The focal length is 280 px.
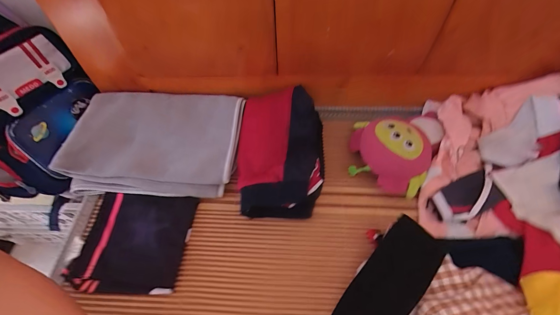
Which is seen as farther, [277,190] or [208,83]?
[208,83]

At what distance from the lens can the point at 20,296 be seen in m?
0.243

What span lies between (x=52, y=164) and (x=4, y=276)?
0.399 m

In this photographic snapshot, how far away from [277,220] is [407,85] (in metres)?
0.415

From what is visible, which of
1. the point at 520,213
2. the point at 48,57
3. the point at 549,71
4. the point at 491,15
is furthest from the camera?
the point at 48,57

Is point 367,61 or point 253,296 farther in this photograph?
point 367,61

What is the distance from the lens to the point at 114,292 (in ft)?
1.591

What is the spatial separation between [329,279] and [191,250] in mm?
265

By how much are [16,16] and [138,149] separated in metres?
0.438

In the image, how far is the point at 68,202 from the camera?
0.737 m

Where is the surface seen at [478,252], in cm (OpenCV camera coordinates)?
(33.4, 16.0, 47.0)

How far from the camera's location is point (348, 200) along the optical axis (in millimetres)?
585

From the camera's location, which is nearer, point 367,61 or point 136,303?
point 136,303

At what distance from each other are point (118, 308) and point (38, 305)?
0.272 meters

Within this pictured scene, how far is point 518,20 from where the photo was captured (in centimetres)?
48.9

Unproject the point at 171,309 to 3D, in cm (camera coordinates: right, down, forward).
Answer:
(-18.8, 26.3, 48.6)

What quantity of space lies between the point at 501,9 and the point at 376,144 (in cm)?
29.6

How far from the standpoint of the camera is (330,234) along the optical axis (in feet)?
1.795

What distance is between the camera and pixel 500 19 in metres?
0.482

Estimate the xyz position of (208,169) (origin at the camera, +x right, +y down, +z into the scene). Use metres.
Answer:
(-0.148, 0.025, 0.575)

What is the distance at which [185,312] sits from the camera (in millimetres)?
483

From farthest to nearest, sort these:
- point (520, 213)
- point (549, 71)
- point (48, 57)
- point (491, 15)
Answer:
1. point (48, 57)
2. point (549, 71)
3. point (520, 213)
4. point (491, 15)

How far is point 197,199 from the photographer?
58.2 centimetres
